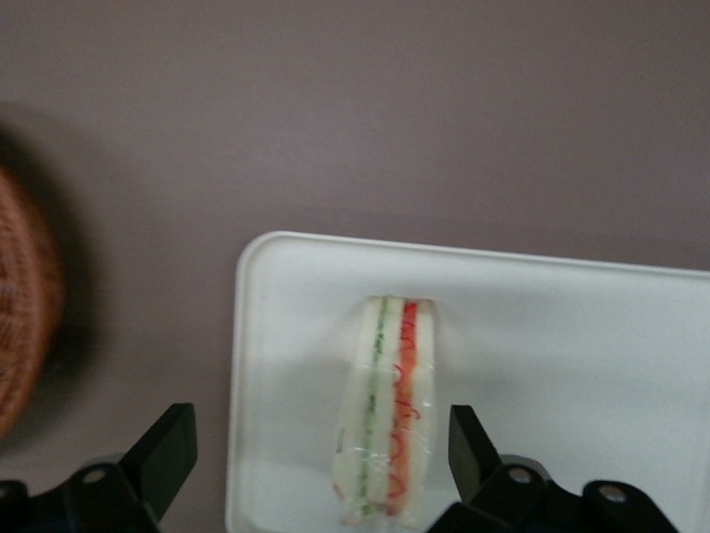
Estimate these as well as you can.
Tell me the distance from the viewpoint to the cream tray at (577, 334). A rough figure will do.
31 centimeters.

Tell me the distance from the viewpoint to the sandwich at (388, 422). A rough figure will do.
26 centimeters.

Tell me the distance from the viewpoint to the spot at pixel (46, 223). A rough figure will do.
33 centimeters.

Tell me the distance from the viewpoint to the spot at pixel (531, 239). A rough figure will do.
31 centimeters.

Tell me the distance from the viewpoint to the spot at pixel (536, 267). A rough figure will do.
31 centimeters.

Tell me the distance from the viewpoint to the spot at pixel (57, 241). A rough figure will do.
33 centimeters.

